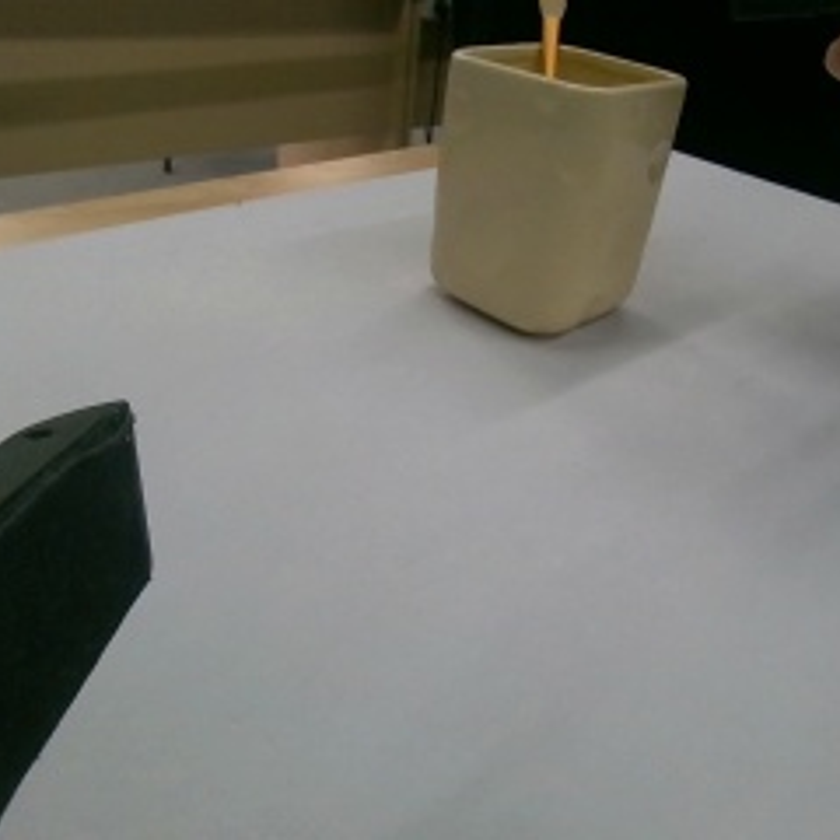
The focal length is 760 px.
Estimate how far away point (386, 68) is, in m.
1.894
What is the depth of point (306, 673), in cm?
19.4
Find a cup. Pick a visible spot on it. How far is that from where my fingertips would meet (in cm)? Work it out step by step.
Where the fingertips would meet: pixel (509, 433), depth ≈ 11.2 cm
Cup: pixel (558, 145), depth ≈ 29.9 cm
Forward = object depth − fingertip depth = 29.9 − 11.2 = 18.7 cm
Right of the fingertips ≈ 3.6 cm
Down from the fingertips ≈ -11.0 cm
Straight-line distance = √(forward² + right² + down²) = √(18.7² + 3.6² + (-11.0)²) = 22.0 cm
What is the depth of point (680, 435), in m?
0.301
